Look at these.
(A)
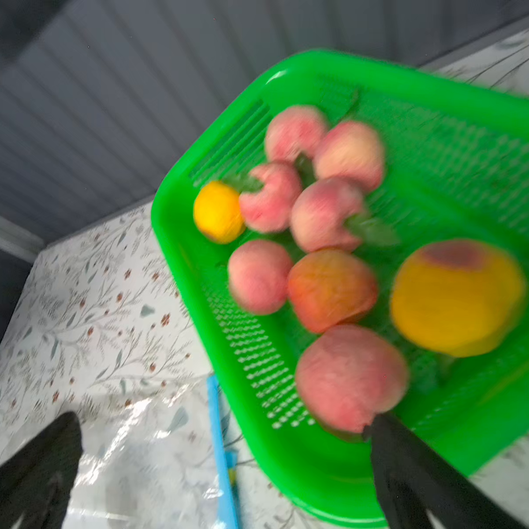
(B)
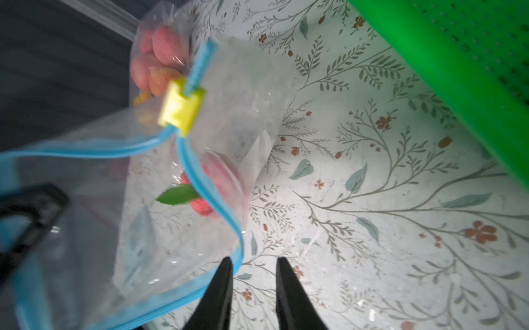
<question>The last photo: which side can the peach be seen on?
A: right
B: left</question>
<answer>B: left</answer>
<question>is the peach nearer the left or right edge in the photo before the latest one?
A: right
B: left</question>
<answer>A: right</answer>
